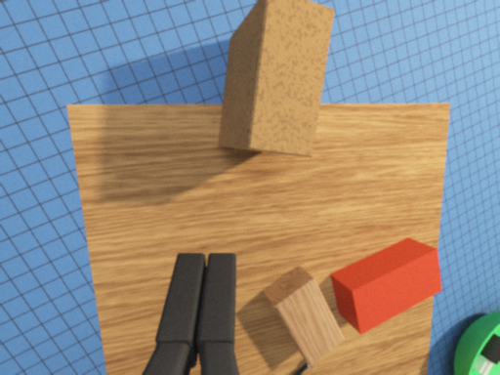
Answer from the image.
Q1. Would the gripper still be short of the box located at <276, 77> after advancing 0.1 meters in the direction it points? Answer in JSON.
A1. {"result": false}

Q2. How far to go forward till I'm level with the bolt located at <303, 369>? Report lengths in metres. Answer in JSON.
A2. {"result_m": 0.046}

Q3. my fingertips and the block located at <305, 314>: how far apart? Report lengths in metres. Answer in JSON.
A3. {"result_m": 0.128}

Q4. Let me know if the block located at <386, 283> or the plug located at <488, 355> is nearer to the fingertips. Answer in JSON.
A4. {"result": "block"}

